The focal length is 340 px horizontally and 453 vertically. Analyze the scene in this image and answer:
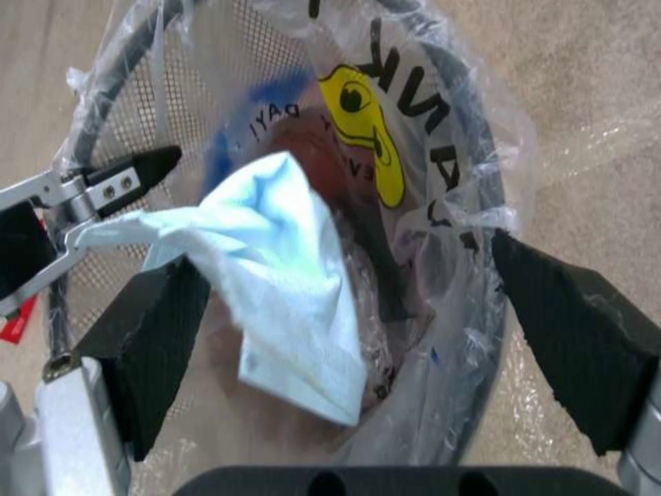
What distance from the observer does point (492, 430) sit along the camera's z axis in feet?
1.239

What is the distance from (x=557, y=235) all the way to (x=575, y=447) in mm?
175

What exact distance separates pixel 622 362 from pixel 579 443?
36.2 centimetres

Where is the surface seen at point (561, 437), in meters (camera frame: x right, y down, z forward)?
(0.244, 0.150, 0.352)

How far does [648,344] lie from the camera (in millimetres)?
71

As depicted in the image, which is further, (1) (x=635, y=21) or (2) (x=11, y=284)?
(1) (x=635, y=21)

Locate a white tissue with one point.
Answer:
(276, 275)

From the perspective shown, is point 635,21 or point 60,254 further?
point 635,21

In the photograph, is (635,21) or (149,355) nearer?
(149,355)

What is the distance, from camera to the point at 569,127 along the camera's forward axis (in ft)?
1.362

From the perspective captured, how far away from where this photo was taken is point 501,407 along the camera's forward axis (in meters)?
0.381

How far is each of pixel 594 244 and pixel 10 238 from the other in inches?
20.04

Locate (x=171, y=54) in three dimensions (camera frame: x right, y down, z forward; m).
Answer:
(-0.108, -0.099, 0.225)

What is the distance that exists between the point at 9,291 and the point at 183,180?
12.4cm

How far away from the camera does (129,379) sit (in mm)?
73

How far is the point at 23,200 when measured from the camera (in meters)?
0.181

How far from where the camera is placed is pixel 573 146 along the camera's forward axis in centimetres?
40.9

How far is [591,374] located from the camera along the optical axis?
0.081m
